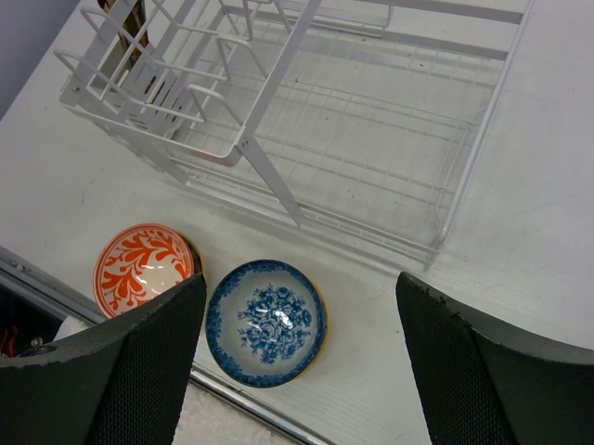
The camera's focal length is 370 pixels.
### What's the distance from my viewpoint to the surface at <558, 280>?
approximately 38.0 centimeters

### Which of the surface at <446, 77> and the surface at <508, 298> is the camera farther from?
the surface at <446, 77>

### Compute the depth of the surface at <197, 357> in camera coordinates.
approximately 43.7 centimeters

